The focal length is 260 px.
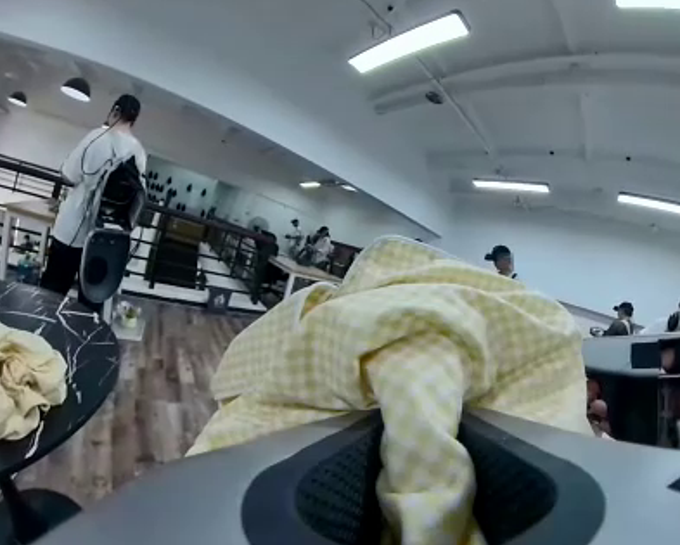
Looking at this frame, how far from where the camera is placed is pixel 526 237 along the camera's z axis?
468.5 cm

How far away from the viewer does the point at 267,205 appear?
6720mm

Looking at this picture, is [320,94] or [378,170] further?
[378,170]

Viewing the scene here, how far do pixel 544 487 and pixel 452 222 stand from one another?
22.824ft

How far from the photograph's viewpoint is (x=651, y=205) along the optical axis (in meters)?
1.88

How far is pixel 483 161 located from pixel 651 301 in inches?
167.32

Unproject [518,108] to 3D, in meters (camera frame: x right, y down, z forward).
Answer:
(2.352, -2.415, 2.787)

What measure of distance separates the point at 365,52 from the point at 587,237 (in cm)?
507.3

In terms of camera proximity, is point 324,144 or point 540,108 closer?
point 540,108

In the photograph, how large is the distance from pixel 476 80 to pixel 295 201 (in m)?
4.81

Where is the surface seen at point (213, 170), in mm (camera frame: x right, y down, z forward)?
(-2951, -2289, 5863)

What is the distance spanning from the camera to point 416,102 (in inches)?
142.62

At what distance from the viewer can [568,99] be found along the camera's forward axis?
2122 millimetres

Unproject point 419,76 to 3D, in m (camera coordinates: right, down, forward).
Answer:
(1.008, -2.940, 3.276)

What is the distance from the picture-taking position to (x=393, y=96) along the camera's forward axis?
373.2cm

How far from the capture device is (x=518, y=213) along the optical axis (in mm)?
4914

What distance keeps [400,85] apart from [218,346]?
4365mm

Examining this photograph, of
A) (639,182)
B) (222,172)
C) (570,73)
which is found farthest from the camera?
(222,172)

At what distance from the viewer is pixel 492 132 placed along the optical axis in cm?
356.5

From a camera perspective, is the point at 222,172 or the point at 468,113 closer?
the point at 468,113

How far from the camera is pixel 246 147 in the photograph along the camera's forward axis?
612.9cm

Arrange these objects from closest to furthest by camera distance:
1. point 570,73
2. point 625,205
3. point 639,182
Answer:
point 570,73 < point 639,182 < point 625,205

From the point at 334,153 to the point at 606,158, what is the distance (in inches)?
171.27
